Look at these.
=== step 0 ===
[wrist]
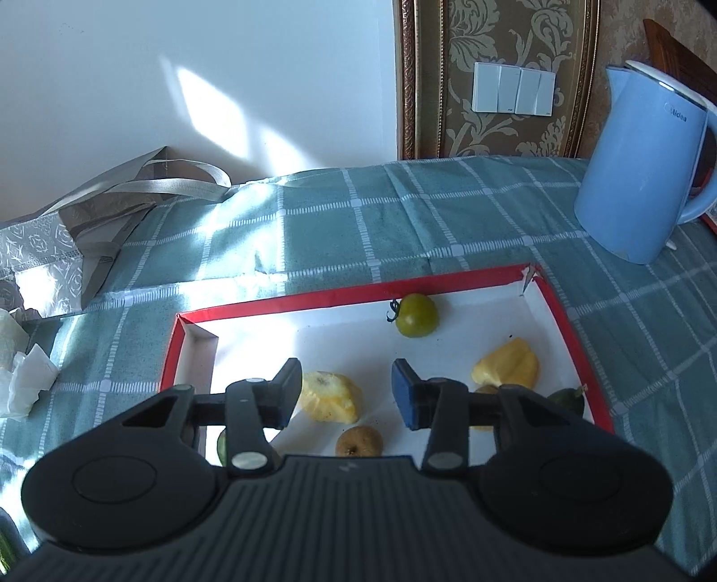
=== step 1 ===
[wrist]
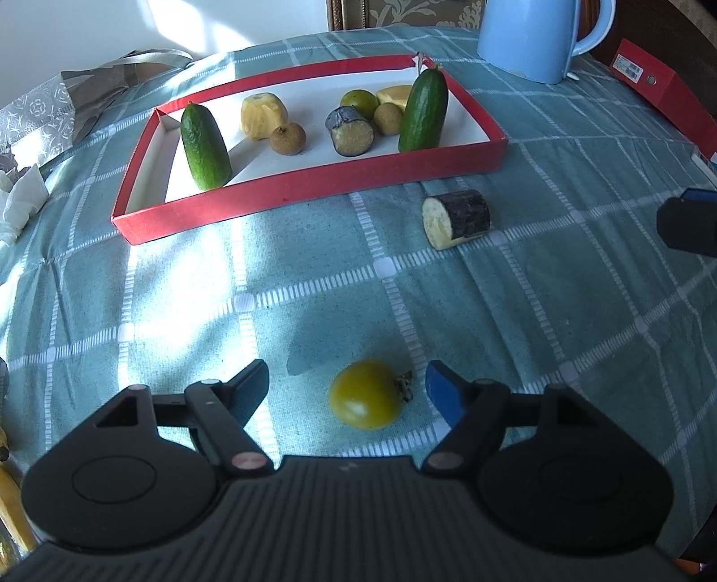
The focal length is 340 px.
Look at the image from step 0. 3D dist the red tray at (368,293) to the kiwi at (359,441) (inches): 5
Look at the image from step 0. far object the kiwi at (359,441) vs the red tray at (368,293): red tray
